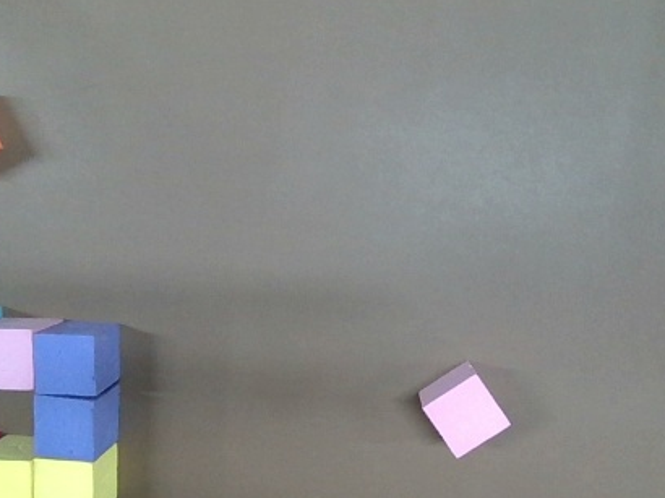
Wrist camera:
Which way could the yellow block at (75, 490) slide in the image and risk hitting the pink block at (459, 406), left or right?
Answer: Right
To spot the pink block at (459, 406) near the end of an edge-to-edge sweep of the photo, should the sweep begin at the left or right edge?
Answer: Left
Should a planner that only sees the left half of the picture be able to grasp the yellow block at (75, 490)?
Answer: Yes
